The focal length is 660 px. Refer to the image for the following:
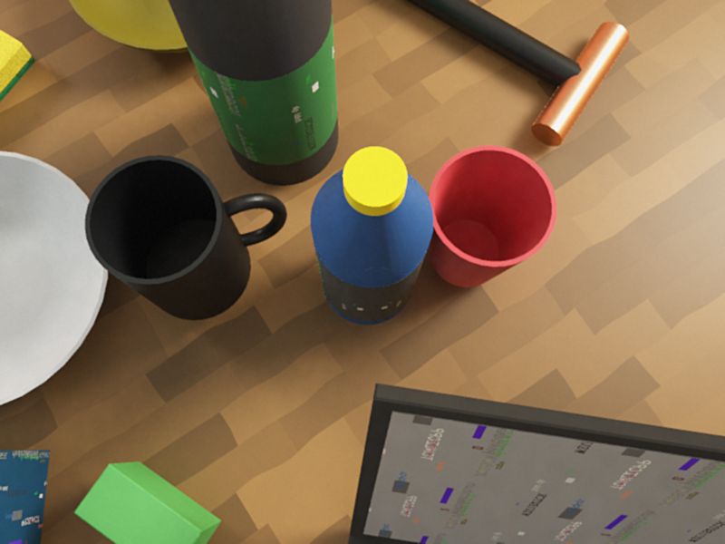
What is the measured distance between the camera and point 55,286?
49.7cm

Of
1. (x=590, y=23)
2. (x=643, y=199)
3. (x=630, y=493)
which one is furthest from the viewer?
(x=590, y=23)

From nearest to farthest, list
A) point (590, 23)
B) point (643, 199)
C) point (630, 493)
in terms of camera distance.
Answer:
1. point (630, 493)
2. point (643, 199)
3. point (590, 23)

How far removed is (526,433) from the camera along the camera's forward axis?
287mm

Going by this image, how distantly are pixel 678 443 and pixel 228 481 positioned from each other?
0.30 meters

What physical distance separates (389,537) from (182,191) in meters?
0.27

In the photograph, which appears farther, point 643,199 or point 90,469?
point 643,199

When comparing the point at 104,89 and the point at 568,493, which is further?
the point at 104,89

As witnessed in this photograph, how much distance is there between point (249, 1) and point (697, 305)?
15.47 inches

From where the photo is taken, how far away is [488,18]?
1.755ft

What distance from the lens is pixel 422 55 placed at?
21.83 inches

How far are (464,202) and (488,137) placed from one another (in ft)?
0.27

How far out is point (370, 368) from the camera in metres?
0.49

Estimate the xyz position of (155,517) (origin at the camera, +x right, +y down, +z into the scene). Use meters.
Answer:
(-0.126, 0.149, 0.403)

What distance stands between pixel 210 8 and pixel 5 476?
12.10 inches

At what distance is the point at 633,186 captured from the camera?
526 millimetres

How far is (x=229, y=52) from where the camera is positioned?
0.35m

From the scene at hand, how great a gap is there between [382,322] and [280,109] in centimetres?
17.6

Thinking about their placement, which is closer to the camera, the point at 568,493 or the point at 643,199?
the point at 568,493

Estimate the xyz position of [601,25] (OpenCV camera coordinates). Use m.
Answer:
(0.195, -0.201, 0.541)

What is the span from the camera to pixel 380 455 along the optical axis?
1.082ft

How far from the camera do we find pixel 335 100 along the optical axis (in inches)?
18.47

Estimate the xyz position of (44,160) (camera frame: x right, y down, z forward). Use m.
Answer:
(-0.252, -0.088, 0.527)
